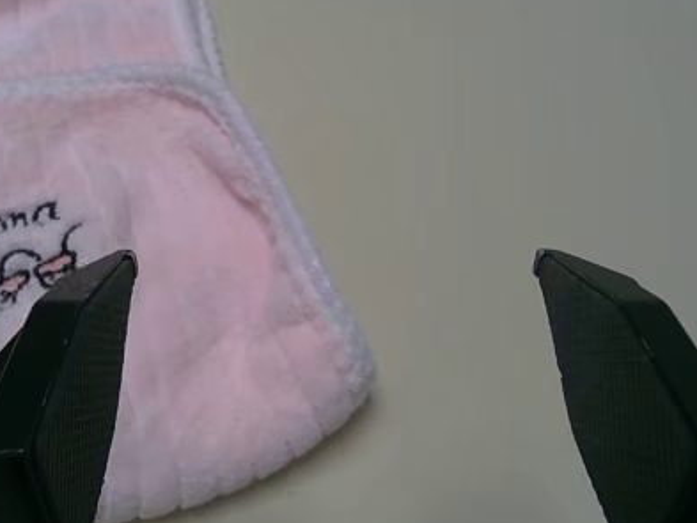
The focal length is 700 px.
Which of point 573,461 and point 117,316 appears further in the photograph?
point 573,461

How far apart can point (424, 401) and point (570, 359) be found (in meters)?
0.154

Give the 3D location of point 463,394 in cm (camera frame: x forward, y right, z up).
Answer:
(26.7, 4.2, -4.9)

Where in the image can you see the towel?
[101, 210]

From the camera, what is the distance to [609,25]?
33.6cm

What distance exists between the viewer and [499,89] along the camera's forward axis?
0.314 meters

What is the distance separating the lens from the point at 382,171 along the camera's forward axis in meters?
0.291

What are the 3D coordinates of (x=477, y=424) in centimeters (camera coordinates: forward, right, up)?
(26.4, 4.7, -6.0)

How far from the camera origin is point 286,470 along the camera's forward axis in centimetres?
24.8

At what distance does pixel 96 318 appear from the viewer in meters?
0.108

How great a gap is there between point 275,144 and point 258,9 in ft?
0.225

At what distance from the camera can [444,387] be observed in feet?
0.874

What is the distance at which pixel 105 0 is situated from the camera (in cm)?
28.4

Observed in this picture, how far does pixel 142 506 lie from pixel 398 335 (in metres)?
0.109

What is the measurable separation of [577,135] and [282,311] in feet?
0.512

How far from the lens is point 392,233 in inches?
11.12

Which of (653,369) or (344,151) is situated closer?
(653,369)
